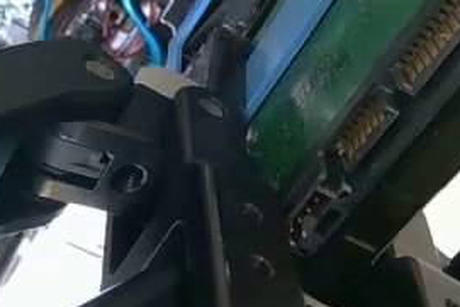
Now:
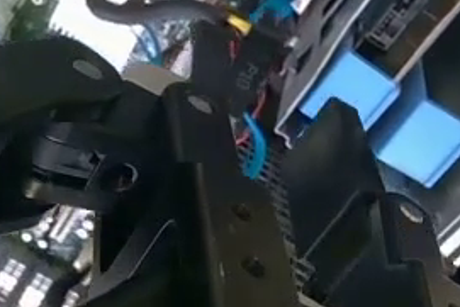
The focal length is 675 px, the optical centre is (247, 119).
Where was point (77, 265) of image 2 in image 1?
out of view
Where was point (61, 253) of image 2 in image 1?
out of view
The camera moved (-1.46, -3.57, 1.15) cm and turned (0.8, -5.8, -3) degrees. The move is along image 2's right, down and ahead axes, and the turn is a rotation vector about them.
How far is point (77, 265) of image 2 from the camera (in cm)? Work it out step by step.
In image 1: out of view, so can't triangulate
Estimated depth ~ 45.5 cm
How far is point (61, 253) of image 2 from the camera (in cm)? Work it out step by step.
In image 1: out of view, so can't triangulate
Estimated depth ~ 45.0 cm
